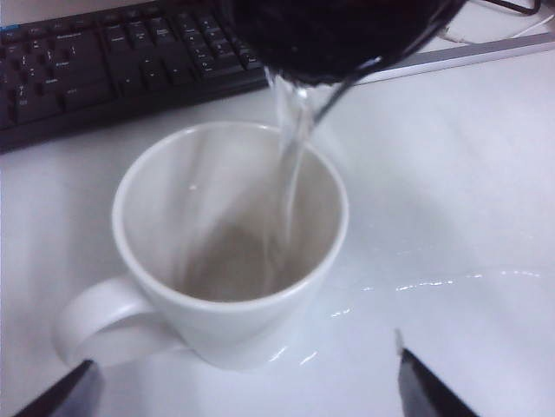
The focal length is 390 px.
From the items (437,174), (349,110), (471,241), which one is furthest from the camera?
(349,110)

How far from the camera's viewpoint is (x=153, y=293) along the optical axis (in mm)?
127

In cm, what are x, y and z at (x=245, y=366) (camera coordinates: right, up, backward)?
(-2.2, -8.9, -22.5)

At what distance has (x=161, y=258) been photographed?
0.603ft

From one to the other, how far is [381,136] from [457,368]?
0.19m

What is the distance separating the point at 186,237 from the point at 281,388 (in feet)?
0.33

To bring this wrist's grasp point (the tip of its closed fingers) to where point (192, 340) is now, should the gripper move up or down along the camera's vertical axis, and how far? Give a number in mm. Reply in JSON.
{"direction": "down", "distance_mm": 21}

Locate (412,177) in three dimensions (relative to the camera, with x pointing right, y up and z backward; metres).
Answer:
(0.103, 0.026, -0.319)

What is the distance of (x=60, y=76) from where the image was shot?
1.035 feet

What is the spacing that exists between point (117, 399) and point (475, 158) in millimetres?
316

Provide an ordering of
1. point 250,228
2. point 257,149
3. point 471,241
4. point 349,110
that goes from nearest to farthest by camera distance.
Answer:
point 257,149 < point 250,228 < point 471,241 < point 349,110

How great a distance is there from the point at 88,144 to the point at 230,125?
0.20 meters

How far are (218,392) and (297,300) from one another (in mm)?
119

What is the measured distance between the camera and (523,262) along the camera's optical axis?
0.28m

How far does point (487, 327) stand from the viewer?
0.832 ft

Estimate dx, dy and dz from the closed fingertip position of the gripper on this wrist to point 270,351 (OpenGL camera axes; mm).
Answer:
(1, -45, -136)

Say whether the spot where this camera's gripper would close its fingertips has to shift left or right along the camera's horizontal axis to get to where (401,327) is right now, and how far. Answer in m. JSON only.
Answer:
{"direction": "right", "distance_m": 0.083}

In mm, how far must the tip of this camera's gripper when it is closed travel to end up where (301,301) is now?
49

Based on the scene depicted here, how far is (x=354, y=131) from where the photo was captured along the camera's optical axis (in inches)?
13.48

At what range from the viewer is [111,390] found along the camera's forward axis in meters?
0.22

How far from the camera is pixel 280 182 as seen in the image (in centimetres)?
18.2

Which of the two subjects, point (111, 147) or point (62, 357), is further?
point (111, 147)

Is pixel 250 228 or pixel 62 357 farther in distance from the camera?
pixel 250 228

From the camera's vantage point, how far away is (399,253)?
0.915ft

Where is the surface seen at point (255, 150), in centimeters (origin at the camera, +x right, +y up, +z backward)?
(-1.3, 2.6, -17.4)

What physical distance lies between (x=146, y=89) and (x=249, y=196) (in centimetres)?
17.4
